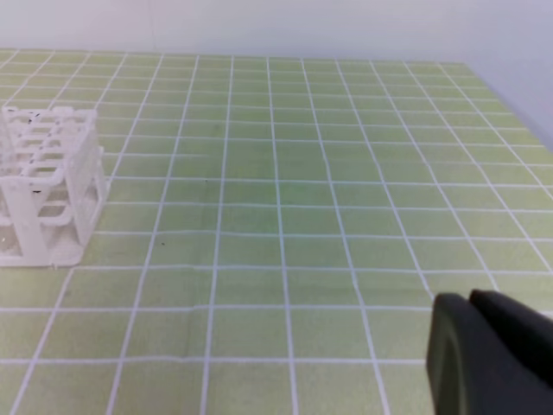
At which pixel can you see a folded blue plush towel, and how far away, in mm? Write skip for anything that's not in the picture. skip
What's the depth of the point at (71,203) in this frame? 334 millimetres
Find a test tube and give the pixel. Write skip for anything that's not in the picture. skip
Is there a white grid in this image? yes
